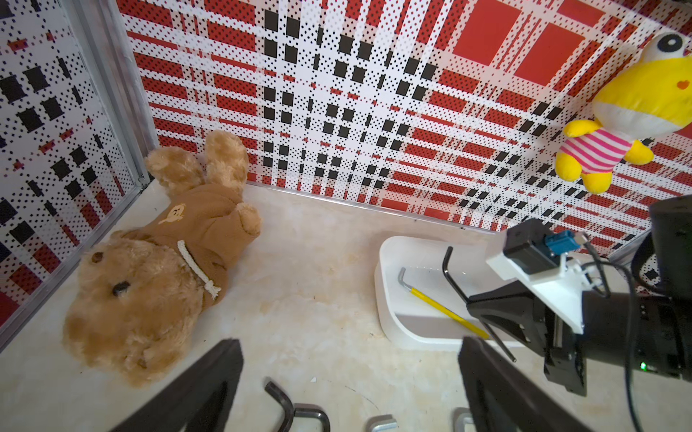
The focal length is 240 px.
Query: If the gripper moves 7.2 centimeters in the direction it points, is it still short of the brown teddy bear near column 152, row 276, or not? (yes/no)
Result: yes
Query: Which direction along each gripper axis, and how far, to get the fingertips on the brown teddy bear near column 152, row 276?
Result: 0.199 meters to the left; 0.076 meters down; 0.130 meters forward
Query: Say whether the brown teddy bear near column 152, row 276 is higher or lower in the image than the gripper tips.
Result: higher
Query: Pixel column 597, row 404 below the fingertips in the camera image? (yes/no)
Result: yes
